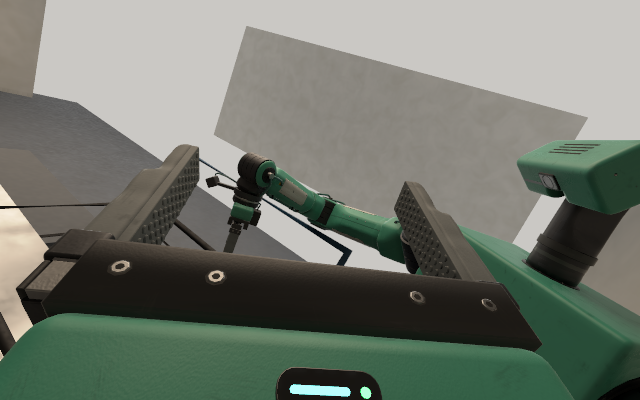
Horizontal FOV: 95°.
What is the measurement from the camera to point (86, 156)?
13.040ft

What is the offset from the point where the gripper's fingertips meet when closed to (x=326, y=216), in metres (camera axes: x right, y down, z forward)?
(0.030, 0.065, 0.813)

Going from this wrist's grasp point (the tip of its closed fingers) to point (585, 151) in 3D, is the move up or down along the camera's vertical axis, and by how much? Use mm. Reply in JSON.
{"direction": "up", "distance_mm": 54}

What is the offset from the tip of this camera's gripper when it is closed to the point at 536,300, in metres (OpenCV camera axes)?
(0.289, 0.141, 0.221)

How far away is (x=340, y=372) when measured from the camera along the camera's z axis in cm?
5.5

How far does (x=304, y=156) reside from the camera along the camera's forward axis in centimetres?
754.2

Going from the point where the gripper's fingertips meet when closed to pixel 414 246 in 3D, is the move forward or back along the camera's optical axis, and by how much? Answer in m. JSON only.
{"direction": "back", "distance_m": 0.020}

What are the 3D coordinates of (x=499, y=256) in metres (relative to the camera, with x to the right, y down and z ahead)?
(0.275, 0.087, 0.455)

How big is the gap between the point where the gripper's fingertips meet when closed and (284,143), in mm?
7875

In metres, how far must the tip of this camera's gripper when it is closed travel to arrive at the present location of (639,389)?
0.43

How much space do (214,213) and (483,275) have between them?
400.7 centimetres

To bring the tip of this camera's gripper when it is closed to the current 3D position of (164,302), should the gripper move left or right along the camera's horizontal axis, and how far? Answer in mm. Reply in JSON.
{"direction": "left", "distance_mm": 23}

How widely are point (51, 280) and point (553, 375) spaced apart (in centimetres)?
11.7

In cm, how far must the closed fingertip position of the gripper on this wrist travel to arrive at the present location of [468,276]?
9.3

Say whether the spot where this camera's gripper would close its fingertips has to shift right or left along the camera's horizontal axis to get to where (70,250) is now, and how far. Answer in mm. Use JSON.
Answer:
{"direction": "left", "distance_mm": 57}

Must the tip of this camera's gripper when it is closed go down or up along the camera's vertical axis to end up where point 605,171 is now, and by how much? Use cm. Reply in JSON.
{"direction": "up", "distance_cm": 2.2}

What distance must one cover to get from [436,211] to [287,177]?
0.66m

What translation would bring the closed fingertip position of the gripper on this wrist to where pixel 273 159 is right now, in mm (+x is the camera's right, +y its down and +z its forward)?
(-1249, -1084, 7872)

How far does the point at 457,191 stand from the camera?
228.46 inches

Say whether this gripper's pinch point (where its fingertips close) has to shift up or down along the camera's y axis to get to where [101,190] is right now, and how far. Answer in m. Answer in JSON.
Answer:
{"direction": "up", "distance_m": 0.094}
